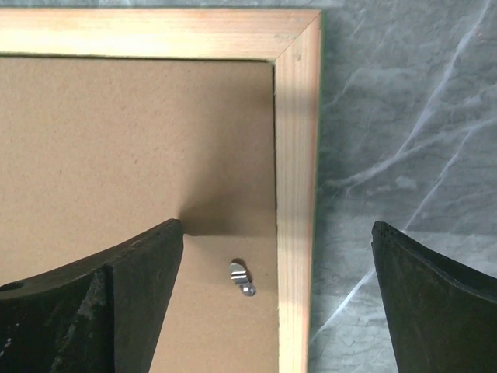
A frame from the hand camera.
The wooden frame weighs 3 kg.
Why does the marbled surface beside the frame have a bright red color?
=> The marbled surface isn't red; it is grey with lighter veins.
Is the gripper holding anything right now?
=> No, there is nothing held between its two black fingers.
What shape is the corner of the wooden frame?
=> A right angle
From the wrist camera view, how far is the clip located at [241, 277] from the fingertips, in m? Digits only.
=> 0.034
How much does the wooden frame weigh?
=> The wooden frame weighs 3 kg.
